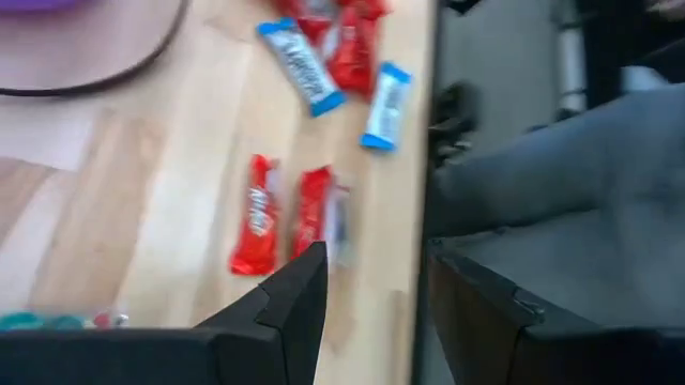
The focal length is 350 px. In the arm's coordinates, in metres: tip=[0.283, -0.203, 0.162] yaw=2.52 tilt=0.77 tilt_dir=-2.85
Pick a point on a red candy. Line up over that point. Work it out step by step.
Red candy: pixel (253, 260)
Going straight down, the gripper lands at: (243, 269)
Gap right in the picture ≈ 0.007 m
Gap up in the picture ≈ 0.006 m
Picture right, in the arm's axes = (cos(yaw), sin(yaw)) = (cos(2.52), sin(2.52)) = (-0.813, 0.582)
Picture up, in the arm's axes = (-sin(yaw), cos(yaw)) = (-0.582, -0.813)
Move = gap right × picture right + gap up × picture up = 0.007 × (-0.813, 0.582) + 0.006 × (-0.582, -0.813) = (-0.009, -0.001) m
Goal = tip + move = (0.283, -0.203) + (-0.009, -0.001) = (0.274, -0.204) m
Length of the move = √((-0.009)² + (-0.001)²) = 0.009 m
Lined up before moving (within 0.02 m)? 0.009 < 0.02, so yes
